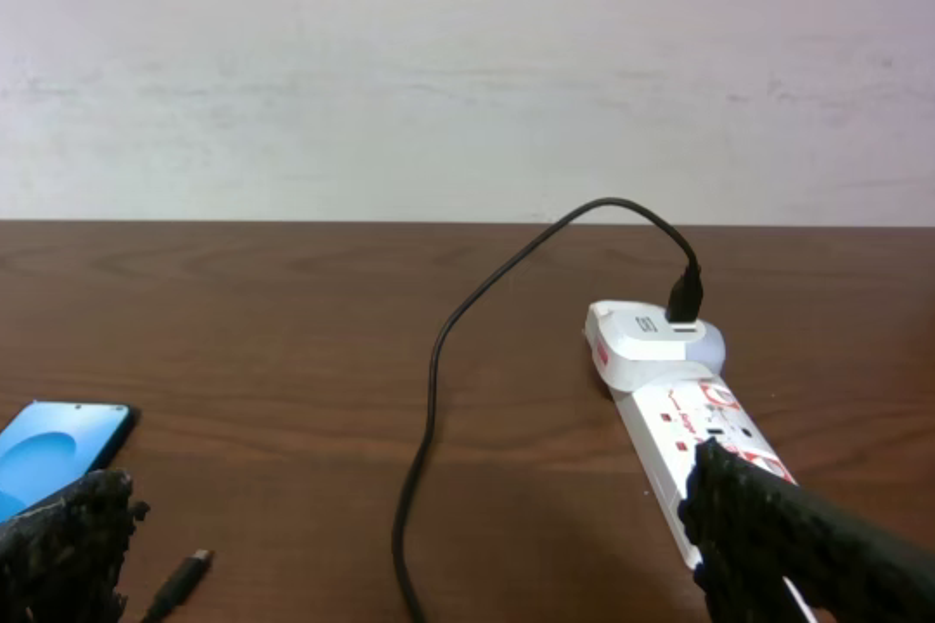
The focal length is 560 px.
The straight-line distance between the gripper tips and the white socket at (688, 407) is 10.4 in.
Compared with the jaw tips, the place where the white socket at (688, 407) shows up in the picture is higher.
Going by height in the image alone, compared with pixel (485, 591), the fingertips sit higher.
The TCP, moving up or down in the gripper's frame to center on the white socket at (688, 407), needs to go 4.0 in down.
